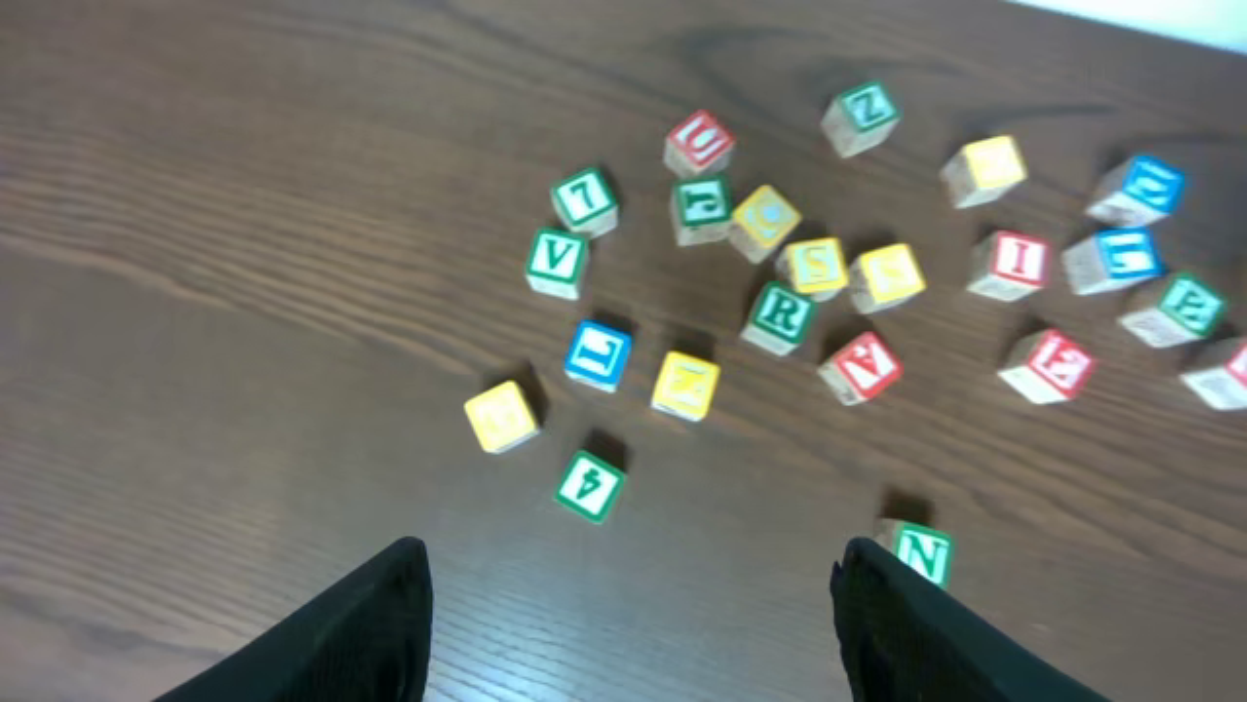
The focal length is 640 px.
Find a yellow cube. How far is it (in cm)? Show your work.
Location: (499, 412)
Opposite edges: (487, 391), (514, 445)
Span in pixels = sqrt((514 - 487)**2 + (445 - 391)**2) = 60 px
True span ~ 3.3 cm
Distance = focal length * true span / span in pixels = 640 * 3.3 / 60 = 35.2 cm
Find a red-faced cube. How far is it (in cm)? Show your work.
Location: (860, 371)
Opposite edges: (834, 391), (888, 349)
Span in pixels = sqrt((888 - 834)**2 + (391 - 349)**2) = 68 px
True span ~ 3.8 cm
Distance = focal length * true span / span in pixels = 640 * 3.8 / 68 = 35.8 cm
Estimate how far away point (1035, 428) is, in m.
0.377
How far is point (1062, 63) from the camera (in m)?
0.428
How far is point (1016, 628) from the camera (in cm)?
35.4
